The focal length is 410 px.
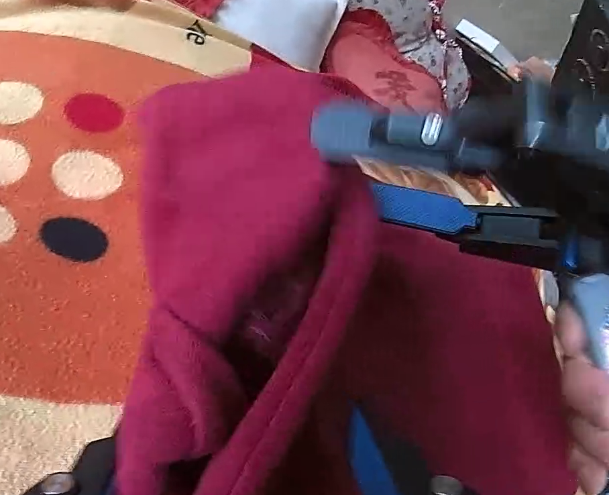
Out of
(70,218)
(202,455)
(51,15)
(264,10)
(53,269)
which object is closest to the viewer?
(202,455)

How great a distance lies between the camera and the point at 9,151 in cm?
17.3

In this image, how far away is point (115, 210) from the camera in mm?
201

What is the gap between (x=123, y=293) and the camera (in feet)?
0.594

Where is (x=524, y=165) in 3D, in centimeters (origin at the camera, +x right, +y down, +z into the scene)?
(5.8, -2.3, 9.7)

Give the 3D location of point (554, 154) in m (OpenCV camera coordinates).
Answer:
(0.061, -0.024, 0.086)

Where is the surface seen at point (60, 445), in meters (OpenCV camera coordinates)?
(-0.088, 0.071, 0.119)

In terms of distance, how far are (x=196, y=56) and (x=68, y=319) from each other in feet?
0.794

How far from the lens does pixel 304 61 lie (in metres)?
0.766

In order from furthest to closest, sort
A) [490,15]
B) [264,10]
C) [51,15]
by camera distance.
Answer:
[490,15] > [264,10] > [51,15]

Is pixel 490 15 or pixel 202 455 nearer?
pixel 202 455

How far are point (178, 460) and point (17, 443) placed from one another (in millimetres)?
82

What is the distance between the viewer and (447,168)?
11.5cm

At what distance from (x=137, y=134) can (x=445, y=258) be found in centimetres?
19.5

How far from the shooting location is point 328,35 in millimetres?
813

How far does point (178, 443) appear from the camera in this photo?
8.1 cm

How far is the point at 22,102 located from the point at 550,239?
27.7 cm

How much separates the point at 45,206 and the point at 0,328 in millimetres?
72

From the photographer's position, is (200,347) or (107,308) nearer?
(200,347)

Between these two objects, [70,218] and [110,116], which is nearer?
[70,218]

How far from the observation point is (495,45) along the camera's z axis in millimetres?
1272

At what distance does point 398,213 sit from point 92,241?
148 mm

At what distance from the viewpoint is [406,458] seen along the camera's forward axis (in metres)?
0.085
